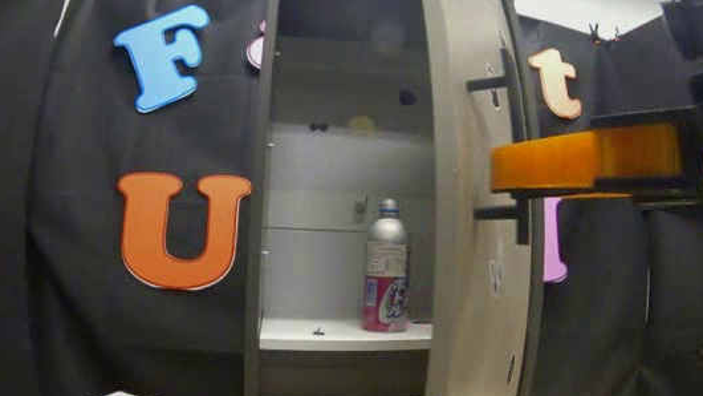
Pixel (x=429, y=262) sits 76.4 centimetres from the camera.
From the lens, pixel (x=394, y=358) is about 69.1 centimetres away.
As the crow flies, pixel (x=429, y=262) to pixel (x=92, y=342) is 76.3 centimetres.
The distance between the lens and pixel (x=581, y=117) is 109.2 centimetres.
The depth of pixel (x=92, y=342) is 77.8 centimetres.
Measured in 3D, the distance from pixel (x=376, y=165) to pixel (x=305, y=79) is 23.3 centimetres.
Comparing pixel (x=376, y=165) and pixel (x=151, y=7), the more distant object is pixel (x=151, y=7).
